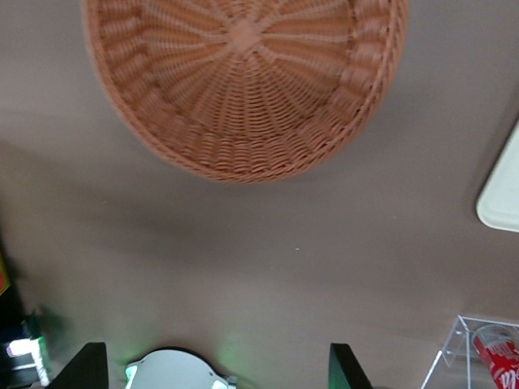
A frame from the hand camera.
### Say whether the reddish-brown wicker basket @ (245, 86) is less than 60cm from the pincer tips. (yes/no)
yes

